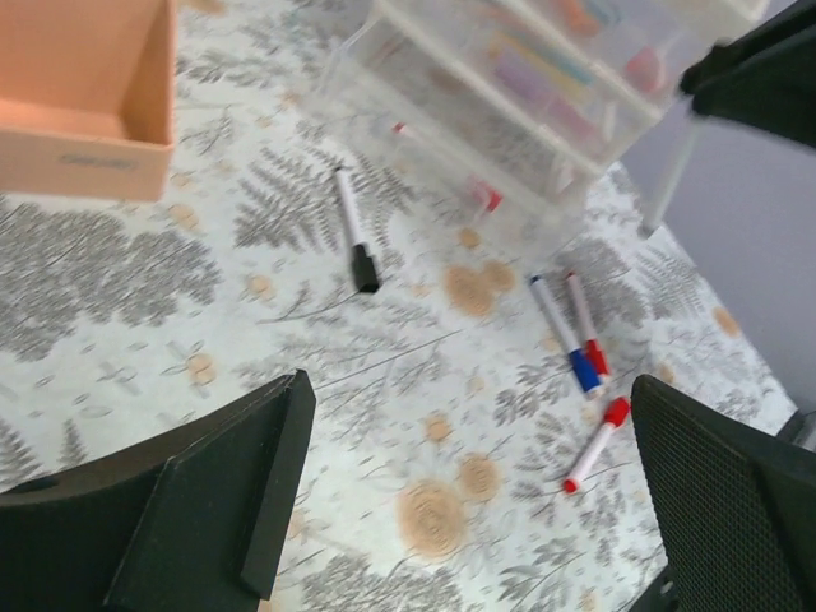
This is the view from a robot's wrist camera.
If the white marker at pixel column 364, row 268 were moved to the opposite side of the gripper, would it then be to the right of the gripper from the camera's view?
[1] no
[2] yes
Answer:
2
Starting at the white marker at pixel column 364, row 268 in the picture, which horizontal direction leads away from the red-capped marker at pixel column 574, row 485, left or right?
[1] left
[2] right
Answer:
1
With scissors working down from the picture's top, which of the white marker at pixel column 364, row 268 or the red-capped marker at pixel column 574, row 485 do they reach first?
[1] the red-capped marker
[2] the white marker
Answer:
2
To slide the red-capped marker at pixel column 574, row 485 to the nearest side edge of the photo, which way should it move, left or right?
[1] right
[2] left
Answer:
1
